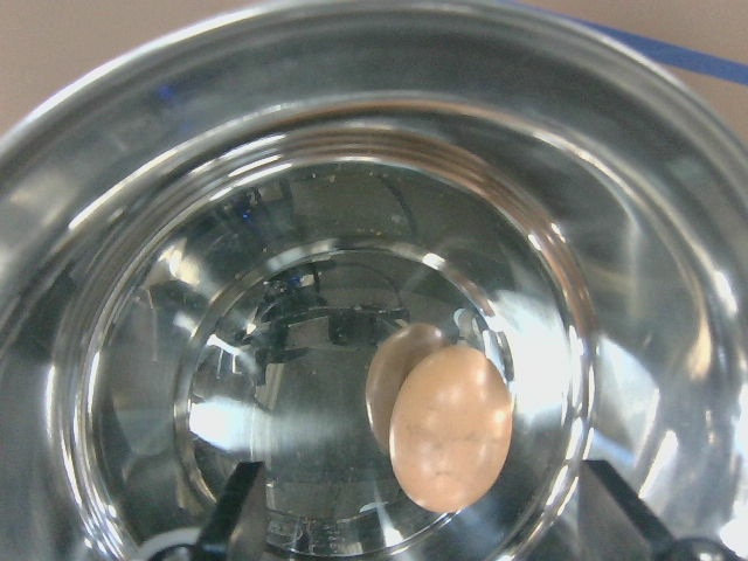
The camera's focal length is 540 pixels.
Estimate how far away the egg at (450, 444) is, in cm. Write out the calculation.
Real size ≈ 5.8 cm
Endpoints: (450, 346), (450, 511)
Apparent size = 511 - 346 = 165 px
Distance = focal length * real size / apparent size = 540 * 5.8 / 165 = 19.0 cm
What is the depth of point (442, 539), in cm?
23.3
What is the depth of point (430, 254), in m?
0.22
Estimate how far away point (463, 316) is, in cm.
22.5
